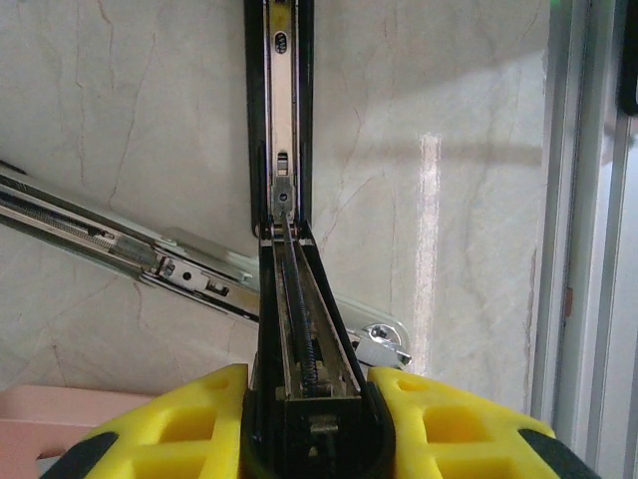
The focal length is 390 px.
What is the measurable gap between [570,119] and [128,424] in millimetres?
273

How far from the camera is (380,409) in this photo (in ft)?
0.243

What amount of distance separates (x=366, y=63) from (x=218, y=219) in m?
0.117

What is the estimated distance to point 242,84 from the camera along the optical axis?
20.6 centimetres

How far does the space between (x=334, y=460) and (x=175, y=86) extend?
19.2 centimetres

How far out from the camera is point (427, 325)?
23.5cm

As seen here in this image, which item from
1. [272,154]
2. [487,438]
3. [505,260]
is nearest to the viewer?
[487,438]

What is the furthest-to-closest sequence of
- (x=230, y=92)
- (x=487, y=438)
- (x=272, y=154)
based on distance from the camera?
(x=230, y=92) > (x=272, y=154) > (x=487, y=438)

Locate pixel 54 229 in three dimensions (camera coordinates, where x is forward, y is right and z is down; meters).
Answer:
(0.178, -0.119, -0.005)

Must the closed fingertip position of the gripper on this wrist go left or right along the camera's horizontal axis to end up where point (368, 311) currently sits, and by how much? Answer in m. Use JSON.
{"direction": "right", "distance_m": 0.031}

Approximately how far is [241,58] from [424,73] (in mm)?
101

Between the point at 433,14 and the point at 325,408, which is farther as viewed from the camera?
the point at 433,14

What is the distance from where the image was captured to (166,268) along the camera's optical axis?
0.186 metres

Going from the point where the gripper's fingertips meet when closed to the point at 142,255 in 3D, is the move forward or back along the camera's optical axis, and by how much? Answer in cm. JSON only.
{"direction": "forward", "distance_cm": 9.4}

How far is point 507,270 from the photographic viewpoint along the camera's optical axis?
0.782 ft

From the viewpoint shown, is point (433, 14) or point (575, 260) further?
point (575, 260)

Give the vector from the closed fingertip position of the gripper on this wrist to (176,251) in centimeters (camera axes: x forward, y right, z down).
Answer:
(10.4, -6.9, -3.0)

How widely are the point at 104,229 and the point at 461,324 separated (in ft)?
0.674

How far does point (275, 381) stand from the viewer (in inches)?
3.41

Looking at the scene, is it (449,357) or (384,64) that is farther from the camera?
(449,357)

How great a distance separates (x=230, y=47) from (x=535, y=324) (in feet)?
0.797

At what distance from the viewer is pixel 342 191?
22.0 centimetres

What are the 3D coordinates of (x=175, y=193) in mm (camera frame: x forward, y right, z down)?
(208, -73, -25)

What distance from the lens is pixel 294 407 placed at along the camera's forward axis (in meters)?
0.075

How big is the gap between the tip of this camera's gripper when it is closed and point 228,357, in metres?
0.141

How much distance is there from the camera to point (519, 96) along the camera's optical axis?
8.95 inches

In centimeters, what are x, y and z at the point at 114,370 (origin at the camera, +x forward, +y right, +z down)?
(21.3, -10.9, 7.1)
